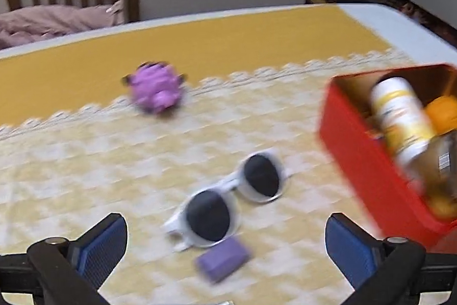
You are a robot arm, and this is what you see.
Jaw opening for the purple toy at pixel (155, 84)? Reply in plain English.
Approximately 5 cm.

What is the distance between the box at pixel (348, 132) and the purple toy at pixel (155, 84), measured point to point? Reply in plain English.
Just about 19 cm.

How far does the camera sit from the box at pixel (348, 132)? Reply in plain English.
Looks like 32 cm.

